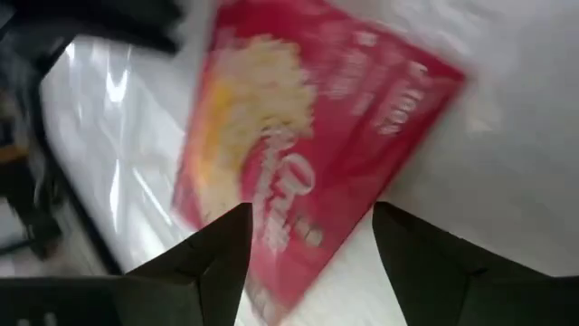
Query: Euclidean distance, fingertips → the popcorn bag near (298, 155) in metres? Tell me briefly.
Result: Distance from the claw tips to the popcorn bag near (298, 155) is estimated at 0.026 m.
